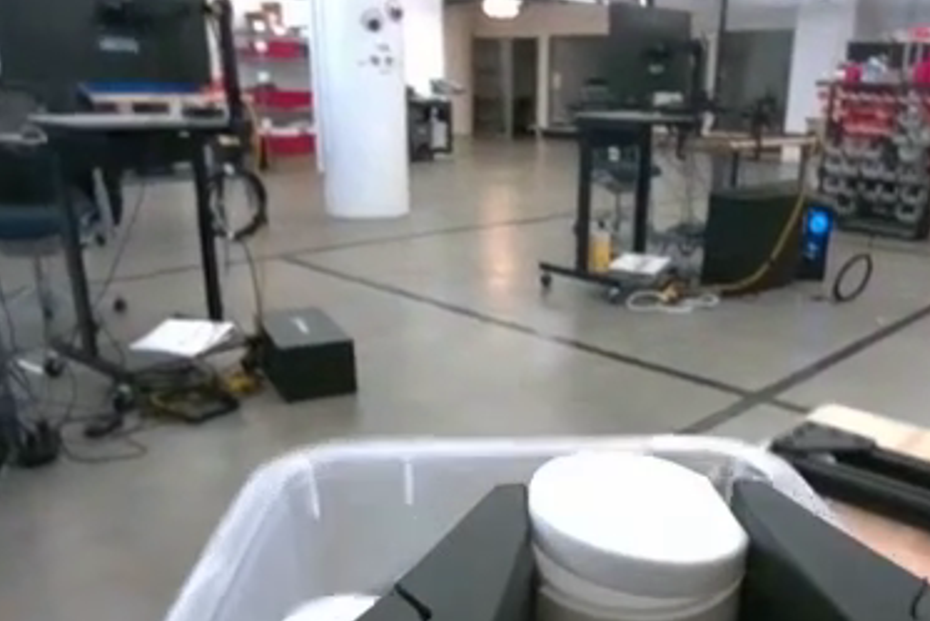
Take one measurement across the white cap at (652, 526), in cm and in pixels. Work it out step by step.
Actual size ≈ 2.5 cm
Endpoints: (530, 506), (747, 542)
Apparent size = √((747 − 530)² + (542 − 506)²) = 220 px
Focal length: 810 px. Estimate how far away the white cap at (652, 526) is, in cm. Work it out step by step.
Depth = focal length × actual size / apparent size = 810 × 2.5 / 220 = 9.2 cm
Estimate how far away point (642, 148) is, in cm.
410.7
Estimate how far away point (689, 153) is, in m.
4.749
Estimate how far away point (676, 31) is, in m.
3.861
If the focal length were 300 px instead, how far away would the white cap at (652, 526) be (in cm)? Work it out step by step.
Depth = focal length × actual size / apparent size = 300 × 2.5 / 220 = 3.4 cm
